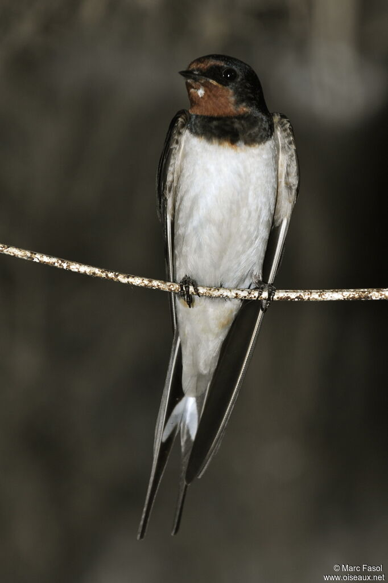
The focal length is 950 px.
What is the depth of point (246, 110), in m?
0.329
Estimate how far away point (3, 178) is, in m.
0.452
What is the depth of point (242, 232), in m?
0.338
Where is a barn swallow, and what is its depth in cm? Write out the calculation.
Position in the image: (218, 251)
Opposite edges: (176, 530), (239, 61)
Size in the image = √((239 - 176)² + (530 - 61)²) = 473 px
Real size ≈ 17.0 cm
Distance = focal length × real size / size in the image = 950 × 17.0 / 473 = 34.1 cm
